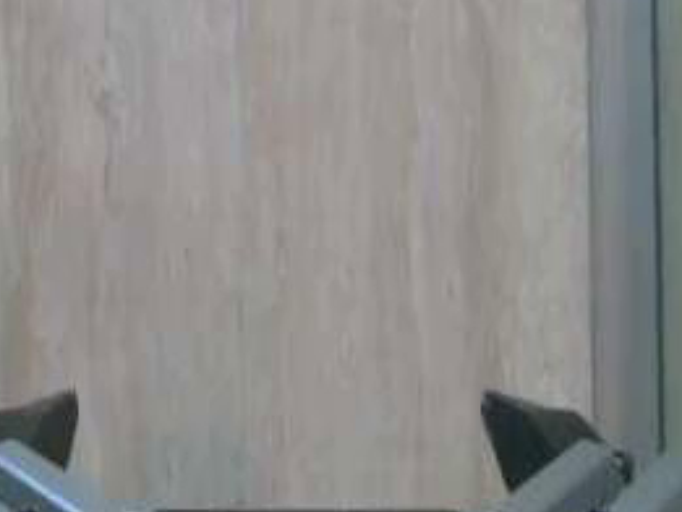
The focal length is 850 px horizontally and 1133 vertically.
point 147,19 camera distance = 56.2 cm
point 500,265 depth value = 64.1 cm
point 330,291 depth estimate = 61.0 cm
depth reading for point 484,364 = 64.5 cm
